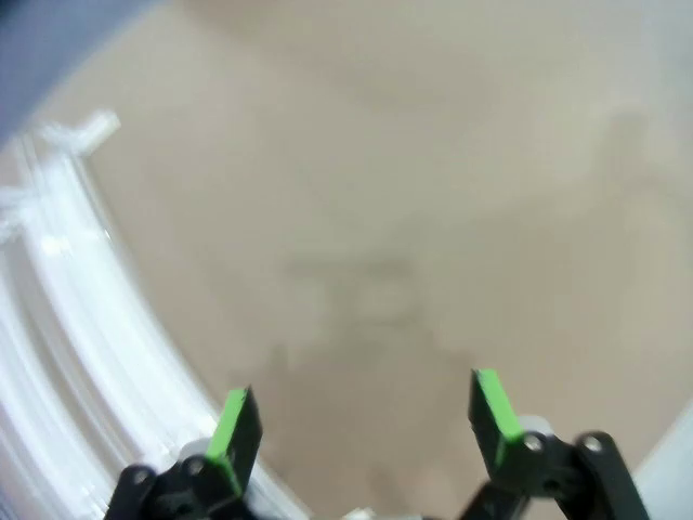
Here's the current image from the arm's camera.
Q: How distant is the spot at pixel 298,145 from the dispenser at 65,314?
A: Just about 21.5 centimetres.
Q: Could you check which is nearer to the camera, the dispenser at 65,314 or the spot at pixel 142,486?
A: The spot at pixel 142,486, I think.
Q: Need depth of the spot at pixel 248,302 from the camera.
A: The depth is 24.3 centimetres.
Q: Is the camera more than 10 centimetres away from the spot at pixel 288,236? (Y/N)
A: Y
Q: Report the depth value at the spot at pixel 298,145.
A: Looks like 25.0 centimetres.
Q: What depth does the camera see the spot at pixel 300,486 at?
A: That's 23.6 centimetres.
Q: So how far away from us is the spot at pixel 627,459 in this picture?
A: About 23.9 centimetres from the camera.
